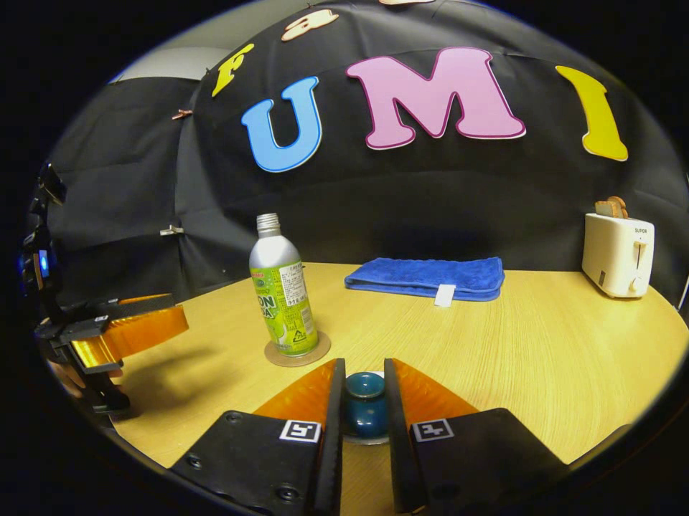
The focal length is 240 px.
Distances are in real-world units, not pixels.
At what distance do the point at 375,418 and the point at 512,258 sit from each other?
525 millimetres

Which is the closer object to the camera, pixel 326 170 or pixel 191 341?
pixel 191 341

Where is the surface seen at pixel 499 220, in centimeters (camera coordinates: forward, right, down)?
(42.1, 34.2, -9.9)

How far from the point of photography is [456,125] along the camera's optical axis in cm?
37.2

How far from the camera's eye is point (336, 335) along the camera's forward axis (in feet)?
1.084

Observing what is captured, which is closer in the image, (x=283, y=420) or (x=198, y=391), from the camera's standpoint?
(x=283, y=420)

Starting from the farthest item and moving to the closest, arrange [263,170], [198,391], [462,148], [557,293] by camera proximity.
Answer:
[263,170], [462,148], [557,293], [198,391]

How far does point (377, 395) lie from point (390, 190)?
51.7 centimetres

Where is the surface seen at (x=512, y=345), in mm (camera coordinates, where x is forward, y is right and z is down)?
(211, 206, 123)

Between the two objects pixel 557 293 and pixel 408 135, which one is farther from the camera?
pixel 408 135

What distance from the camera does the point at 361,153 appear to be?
52.3 centimetres

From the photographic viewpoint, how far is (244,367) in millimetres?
258

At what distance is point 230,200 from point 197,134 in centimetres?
55.8

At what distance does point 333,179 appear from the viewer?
0.595 metres

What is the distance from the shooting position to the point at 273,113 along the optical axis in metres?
0.593

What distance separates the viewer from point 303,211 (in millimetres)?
696

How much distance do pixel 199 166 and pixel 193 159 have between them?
2.73 inches

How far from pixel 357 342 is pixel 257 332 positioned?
0.178 metres

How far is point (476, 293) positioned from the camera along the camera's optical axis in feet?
1.199

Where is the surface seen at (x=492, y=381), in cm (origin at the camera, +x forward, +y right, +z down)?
(16.5, 14.8, 14.3)

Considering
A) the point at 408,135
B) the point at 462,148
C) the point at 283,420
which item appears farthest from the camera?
the point at 408,135

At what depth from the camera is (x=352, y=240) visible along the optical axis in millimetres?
659

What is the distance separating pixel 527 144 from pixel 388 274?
0.470 meters
